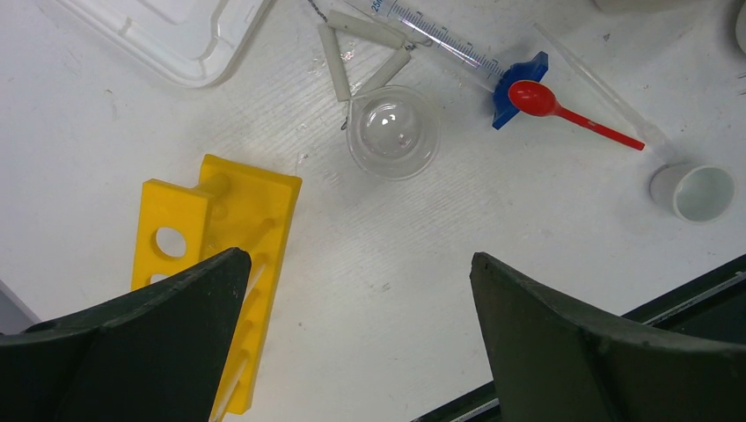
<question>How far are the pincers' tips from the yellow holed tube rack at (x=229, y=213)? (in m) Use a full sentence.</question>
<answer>Measured from the fingertips, the yellow holed tube rack at (x=229, y=213) is 0.191 m away.</answer>
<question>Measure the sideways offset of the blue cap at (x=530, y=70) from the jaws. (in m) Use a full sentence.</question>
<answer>Compared with the fingertips, the blue cap at (x=530, y=70) sits off to the side by 0.106 m right.</answer>
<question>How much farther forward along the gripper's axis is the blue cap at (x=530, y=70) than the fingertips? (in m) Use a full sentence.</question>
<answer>The approach-axis offset between the TCP and the blue cap at (x=530, y=70) is 0.146 m.</answer>
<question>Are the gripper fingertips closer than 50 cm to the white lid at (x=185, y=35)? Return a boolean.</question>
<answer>true</answer>
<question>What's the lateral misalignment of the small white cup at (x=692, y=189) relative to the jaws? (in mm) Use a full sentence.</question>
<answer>In the left-right direction, the small white cup at (x=692, y=189) is displaced from the claw by 251 mm right.</answer>
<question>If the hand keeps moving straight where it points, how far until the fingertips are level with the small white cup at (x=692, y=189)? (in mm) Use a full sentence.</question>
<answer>The approach depth from the fingertips to the small white cup at (x=692, y=189) is about 120 mm.</answer>
